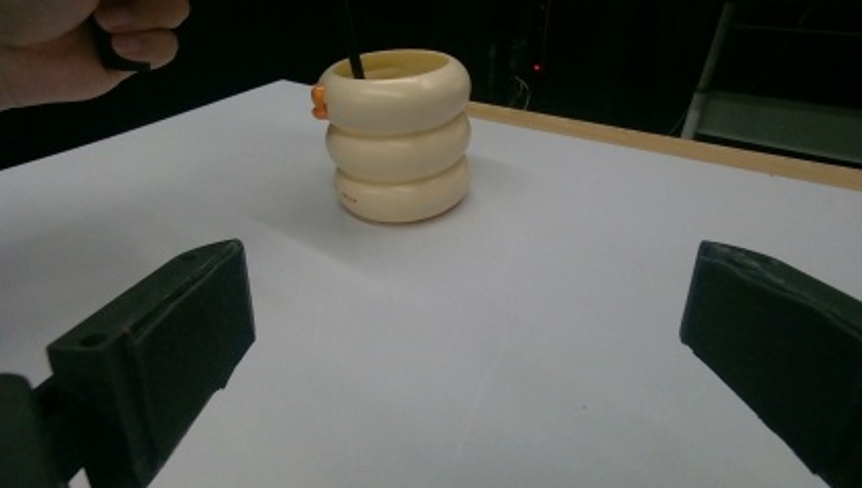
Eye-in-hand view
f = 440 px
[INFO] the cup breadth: 10 centimetres
